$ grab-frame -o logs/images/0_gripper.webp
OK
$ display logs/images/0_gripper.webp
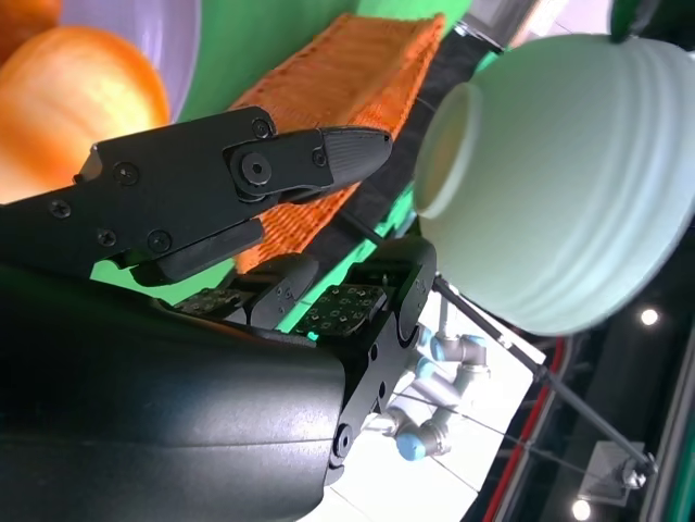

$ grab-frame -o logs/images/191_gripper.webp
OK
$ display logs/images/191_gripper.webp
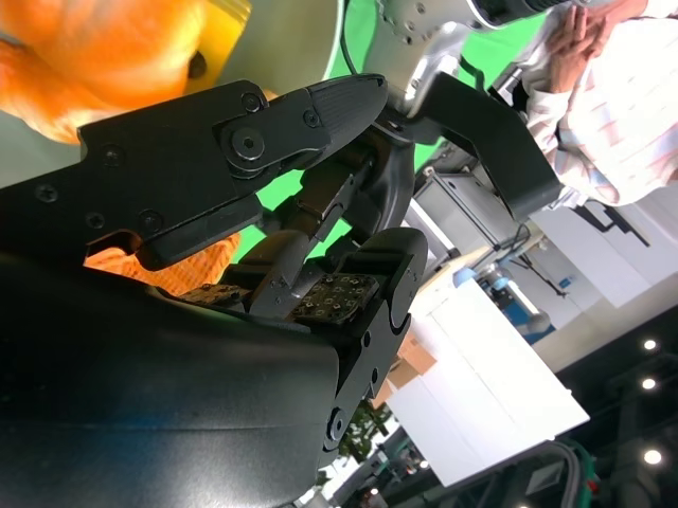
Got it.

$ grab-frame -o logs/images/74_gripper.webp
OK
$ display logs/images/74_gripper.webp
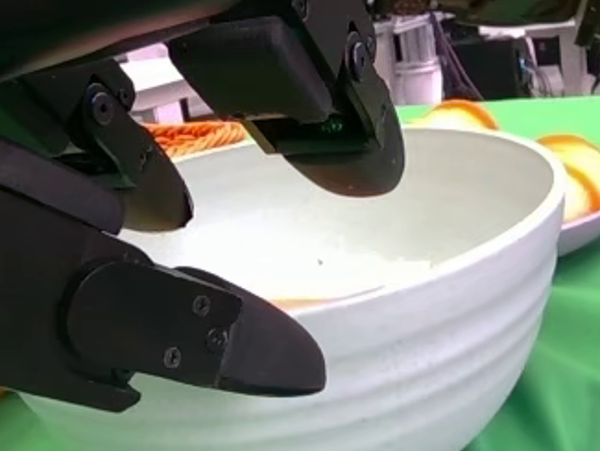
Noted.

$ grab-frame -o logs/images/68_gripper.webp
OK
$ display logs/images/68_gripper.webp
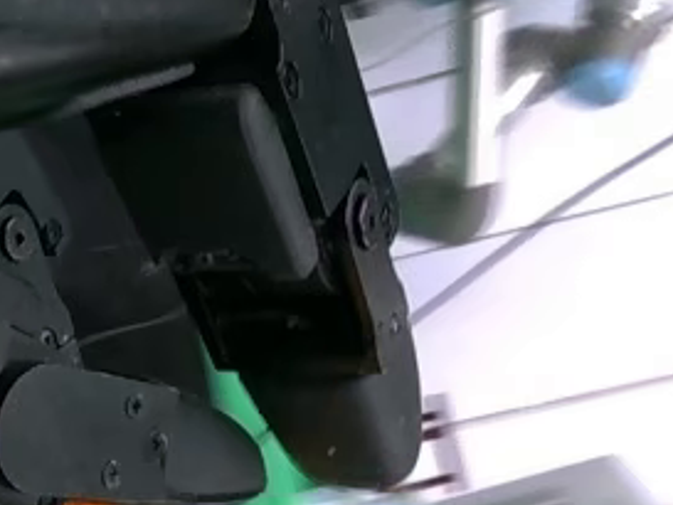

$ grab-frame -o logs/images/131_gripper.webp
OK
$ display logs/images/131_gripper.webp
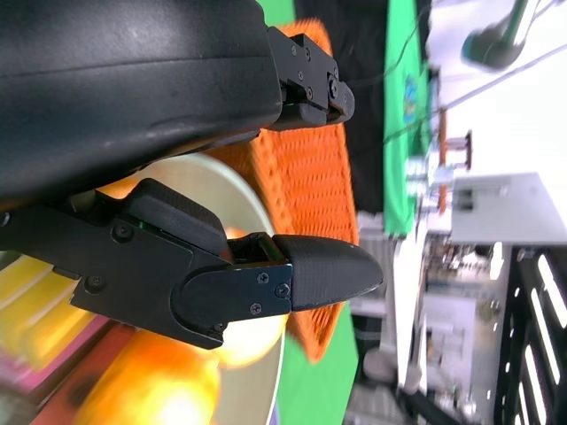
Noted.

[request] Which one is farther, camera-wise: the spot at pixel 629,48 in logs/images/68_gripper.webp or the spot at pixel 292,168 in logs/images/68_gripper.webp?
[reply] The spot at pixel 629,48 in logs/images/68_gripper.webp
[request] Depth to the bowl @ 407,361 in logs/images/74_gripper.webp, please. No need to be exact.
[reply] 176mm
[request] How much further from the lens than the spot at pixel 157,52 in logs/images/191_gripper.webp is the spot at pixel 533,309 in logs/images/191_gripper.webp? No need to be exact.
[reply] 2523mm
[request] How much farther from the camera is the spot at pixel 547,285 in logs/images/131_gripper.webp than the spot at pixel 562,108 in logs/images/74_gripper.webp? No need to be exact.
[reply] 3531mm
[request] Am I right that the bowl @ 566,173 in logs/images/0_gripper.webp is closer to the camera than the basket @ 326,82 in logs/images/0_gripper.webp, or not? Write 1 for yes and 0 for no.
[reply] 1
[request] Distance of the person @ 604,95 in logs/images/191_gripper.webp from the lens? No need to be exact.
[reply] 844mm
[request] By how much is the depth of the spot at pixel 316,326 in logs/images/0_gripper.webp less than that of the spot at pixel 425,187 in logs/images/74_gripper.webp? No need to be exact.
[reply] 214mm
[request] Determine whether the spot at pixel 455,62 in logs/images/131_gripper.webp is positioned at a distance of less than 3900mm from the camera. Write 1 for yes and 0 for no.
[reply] 1
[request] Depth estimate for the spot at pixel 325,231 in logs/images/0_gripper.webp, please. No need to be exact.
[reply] 991mm
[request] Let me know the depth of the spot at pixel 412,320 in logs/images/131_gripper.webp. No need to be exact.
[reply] 1444mm
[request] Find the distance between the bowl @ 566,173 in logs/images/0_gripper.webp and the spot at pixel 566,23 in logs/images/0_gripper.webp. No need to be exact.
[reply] 2395mm
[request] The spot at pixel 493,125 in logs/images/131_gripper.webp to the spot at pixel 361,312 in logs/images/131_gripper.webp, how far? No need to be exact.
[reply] 1262mm
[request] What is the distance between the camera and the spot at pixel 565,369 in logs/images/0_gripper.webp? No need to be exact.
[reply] 3700mm
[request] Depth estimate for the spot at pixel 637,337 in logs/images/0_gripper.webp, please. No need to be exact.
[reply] 3333mm
